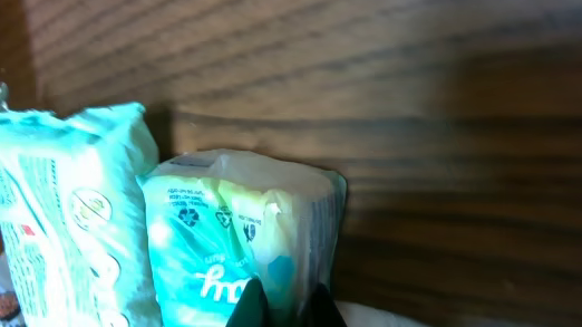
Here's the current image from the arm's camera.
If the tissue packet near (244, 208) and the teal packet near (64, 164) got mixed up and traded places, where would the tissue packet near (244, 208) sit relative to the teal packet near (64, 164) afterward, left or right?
left
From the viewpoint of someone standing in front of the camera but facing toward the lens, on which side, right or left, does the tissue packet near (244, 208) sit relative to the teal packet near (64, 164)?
left
